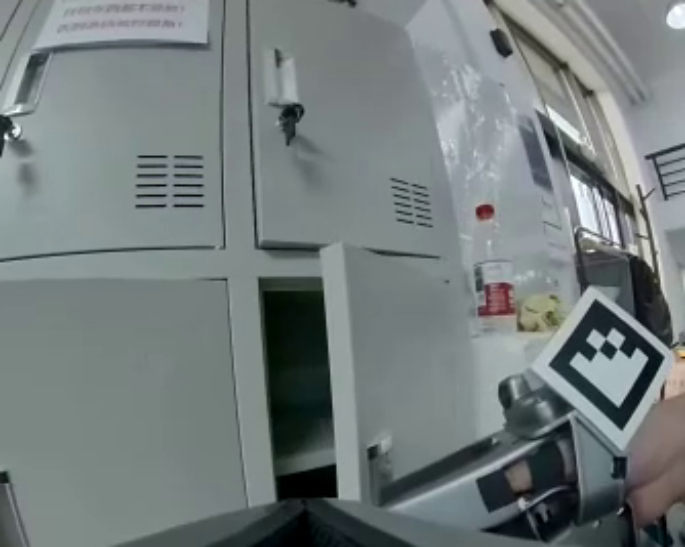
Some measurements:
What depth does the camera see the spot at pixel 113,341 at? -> 20.8 cm
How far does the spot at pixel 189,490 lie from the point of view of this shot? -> 20.8 cm
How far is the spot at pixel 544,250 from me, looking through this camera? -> 70.9 cm
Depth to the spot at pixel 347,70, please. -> 42.6 cm
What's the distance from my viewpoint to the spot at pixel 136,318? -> 22.5 cm
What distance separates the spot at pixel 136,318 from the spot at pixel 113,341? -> 2.7 cm
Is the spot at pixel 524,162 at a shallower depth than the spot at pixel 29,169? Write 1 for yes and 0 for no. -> 0
